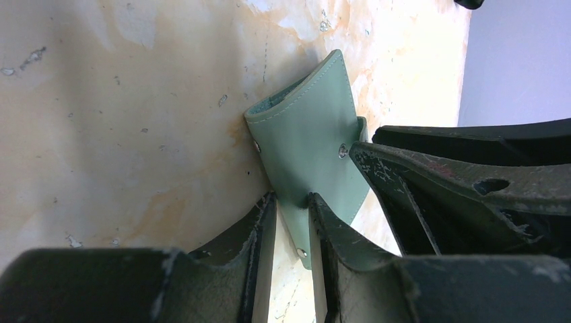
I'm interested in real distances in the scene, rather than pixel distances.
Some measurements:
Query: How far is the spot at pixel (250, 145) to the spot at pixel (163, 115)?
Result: It's about 0.04 m.
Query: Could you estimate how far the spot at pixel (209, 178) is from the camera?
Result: It's 0.12 m away.
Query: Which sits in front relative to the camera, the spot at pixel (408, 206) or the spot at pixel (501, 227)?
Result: The spot at pixel (501, 227) is in front.
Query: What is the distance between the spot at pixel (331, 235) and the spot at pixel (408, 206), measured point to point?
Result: I'd say 0.06 m.
